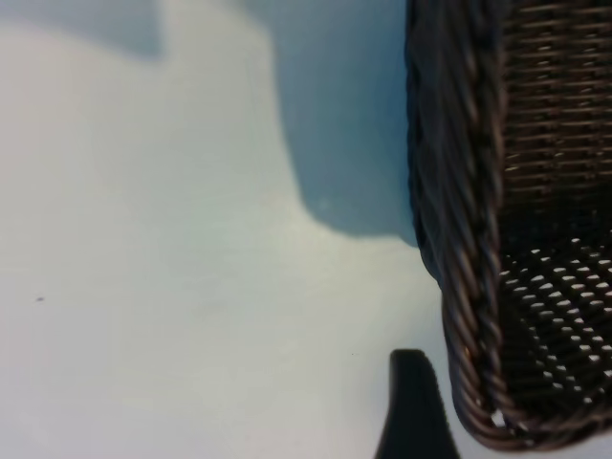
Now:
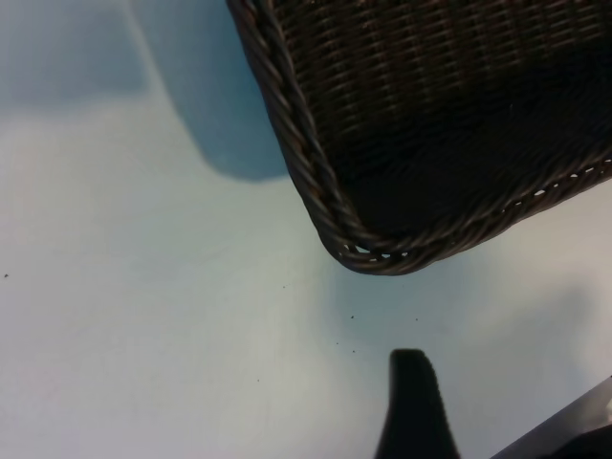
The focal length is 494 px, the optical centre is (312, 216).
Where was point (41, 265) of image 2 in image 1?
[60, 282]
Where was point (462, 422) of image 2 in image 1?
out of view
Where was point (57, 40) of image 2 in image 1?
[129, 33]
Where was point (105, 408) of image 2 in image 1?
[102, 427]
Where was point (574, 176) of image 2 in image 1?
out of view
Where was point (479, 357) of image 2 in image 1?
hidden
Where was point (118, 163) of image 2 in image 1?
[171, 189]
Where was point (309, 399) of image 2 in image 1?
[313, 443]
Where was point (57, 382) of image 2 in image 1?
[56, 398]
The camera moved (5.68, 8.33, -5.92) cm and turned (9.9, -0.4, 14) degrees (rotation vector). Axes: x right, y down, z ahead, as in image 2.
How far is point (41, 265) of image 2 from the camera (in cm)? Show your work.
Same point in image 1: (60, 282)
Lens distortion: small
With the camera's turn undone = (60, 282) rotated by (-9.9, 0.4, -14) degrees = (87, 433)
Parallax in y = 433 - 265 = 168 px
Pixels from centre = 433 - 216 = 217 px
Depth = (focal length * move down - pixels from centre * move ahead) / parallax = (494 * 8.33 - 217 * (-5.92)) / 168 = (4115.02 - (-1284.64)) / 168 = 5399.66 / 168 = 32.1 cm
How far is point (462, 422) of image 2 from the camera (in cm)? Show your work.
Same point in image 1: out of view, so can't triangulate
Depth by eye ≈ 47.6 cm
